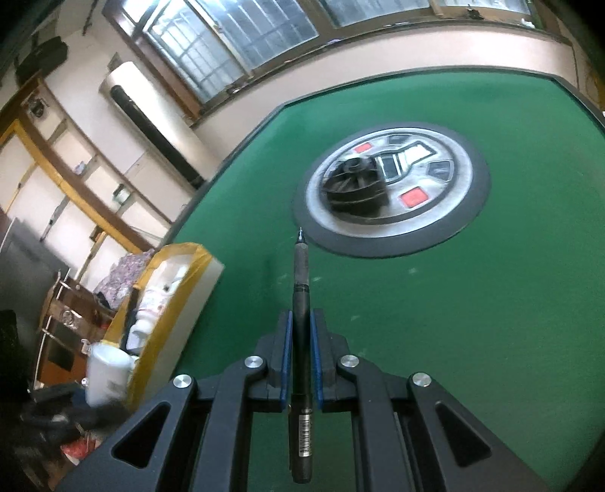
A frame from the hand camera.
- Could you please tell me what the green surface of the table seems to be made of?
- It seems to be made of felt or a similar cloth.
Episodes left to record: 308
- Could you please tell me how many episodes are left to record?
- 308 episodes
- Determine the additional camera distance of the green felt table at (x=416, y=303) over the black pen at (x=301, y=303). Roughly is fine.
- 26 mm.
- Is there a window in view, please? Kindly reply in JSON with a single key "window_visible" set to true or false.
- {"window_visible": true}
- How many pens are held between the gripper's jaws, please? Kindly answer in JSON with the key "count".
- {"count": 1}
- Depth estimate for the spot at (x=193, y=232), please. Roughly is fine.
- 389 mm.
- How far is it from the spot at (x=326, y=190) over to the black pen at (x=301, y=303)? Roughly is fine.
- 144 mm.
- how far apart the green felt table at (x=416, y=303) and the spot at (x=482, y=212)
Roughly is fine.
- 99 mm.
